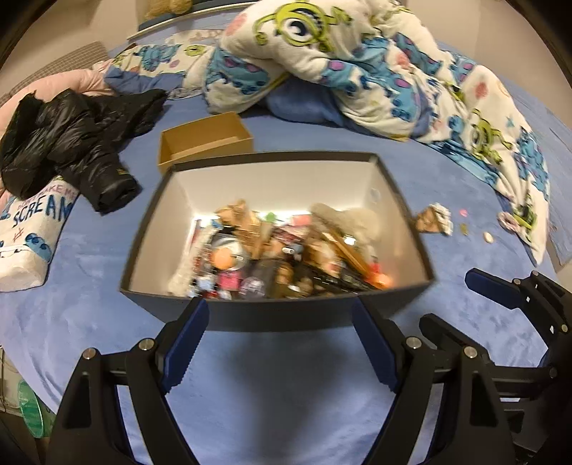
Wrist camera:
Q1. How far is the point at (210, 133) from me, looking through this camera?
A1. 50.5 cm.

Q2. Are the camera and the small empty brown cardboard box at (205, 141) more than 120 cm apart?
A2. No.

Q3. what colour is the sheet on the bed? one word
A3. blue

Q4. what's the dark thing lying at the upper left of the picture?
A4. a crumpled shiny black garment or bag

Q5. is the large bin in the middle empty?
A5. no, it has a pile of small items in it

Q6. Range to the cartoon-print blanket at (393, 78)?
A6. 43.3 cm.

Q7. Guess how far the point at (336, 163) is from the lens.
A7. 29.5 cm.

